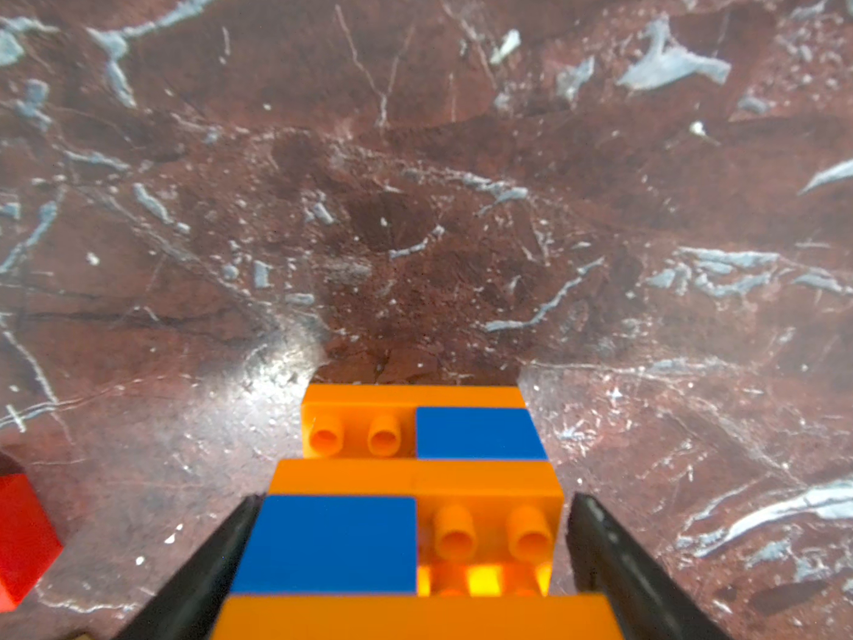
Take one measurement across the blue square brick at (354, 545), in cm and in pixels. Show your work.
Physical span ≈ 3.1 cm
Endpoints: (247, 545), (417, 545)
Span in pixels = 417 - 247 = 170 px
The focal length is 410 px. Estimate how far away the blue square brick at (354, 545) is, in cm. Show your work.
Distance from the camera = focal length * physical span / span in pixels = 410 * 3.1 / 170 = 7.5 cm
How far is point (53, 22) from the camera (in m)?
0.093
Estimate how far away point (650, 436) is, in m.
0.132
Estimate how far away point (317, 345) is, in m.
0.119
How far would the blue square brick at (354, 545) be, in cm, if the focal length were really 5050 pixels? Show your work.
Distance from the camera = focal length * physical span / span in pixels = 5050 * 3.1 / 170 = 92.1 cm
